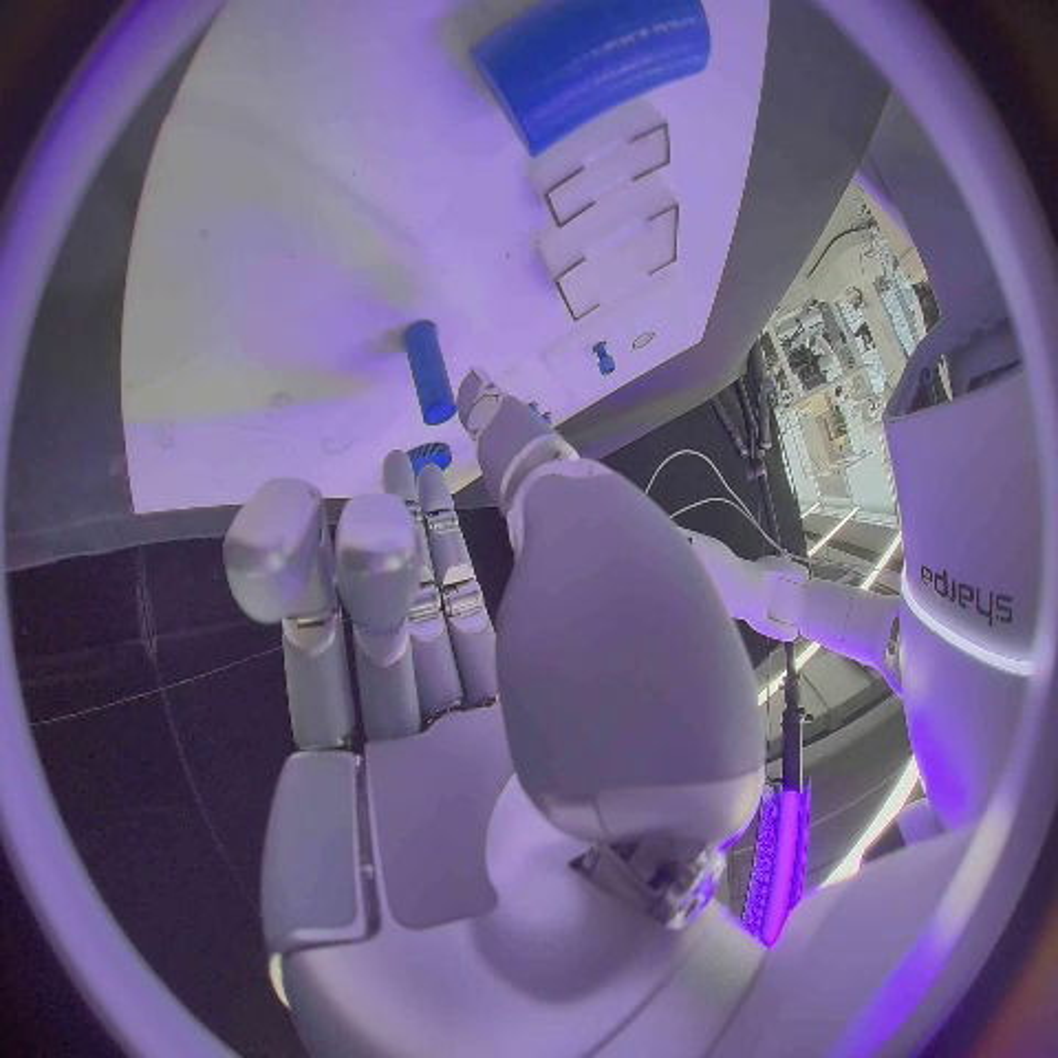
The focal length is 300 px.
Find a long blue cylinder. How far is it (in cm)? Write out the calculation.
Position in the image: (419, 340)
Opposite edges: (416, 323), (442, 421)
Size in the image = √((442 - 416)² + (421 - 323)²) = 101 px
True size ≈ 4.5 cm
Distance = focal length × true size / size in the image = 300 × 4.5 / 101 = 13.4 cm
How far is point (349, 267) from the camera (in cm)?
9.1
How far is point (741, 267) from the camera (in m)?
0.17
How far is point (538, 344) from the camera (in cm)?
19.7
